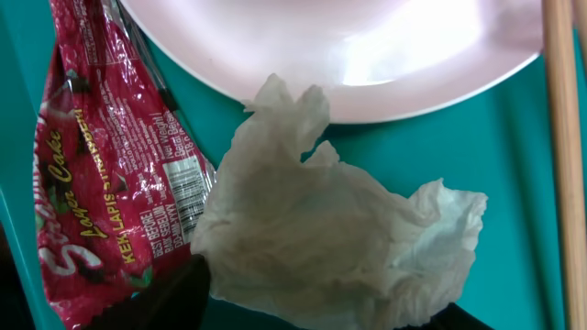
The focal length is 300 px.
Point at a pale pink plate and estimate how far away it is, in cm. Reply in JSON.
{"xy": [402, 56], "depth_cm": 11.2}
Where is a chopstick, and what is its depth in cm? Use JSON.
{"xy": [573, 297], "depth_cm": 11.7}
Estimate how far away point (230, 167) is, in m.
0.100
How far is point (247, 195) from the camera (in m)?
0.098
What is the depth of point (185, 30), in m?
0.103
